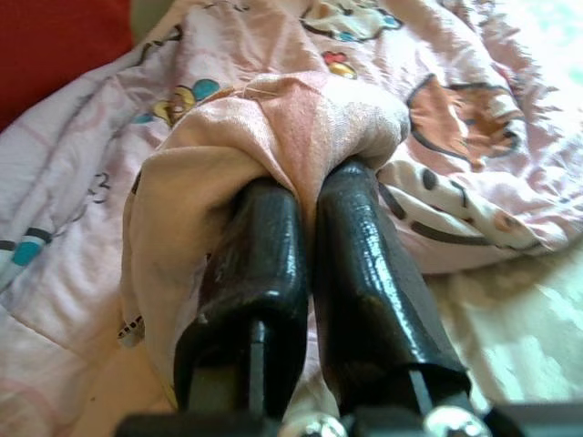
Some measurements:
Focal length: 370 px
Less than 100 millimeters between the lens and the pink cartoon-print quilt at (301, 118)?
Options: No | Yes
Yes
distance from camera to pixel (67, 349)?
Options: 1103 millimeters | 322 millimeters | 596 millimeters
322 millimeters
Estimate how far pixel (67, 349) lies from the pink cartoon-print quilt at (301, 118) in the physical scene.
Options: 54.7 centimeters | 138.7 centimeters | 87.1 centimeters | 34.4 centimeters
34.4 centimeters
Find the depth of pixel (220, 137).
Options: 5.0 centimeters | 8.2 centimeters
8.2 centimeters
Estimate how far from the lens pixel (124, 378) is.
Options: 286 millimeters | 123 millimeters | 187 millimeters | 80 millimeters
286 millimeters
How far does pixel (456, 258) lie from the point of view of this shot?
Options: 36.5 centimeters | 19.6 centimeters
36.5 centimeters
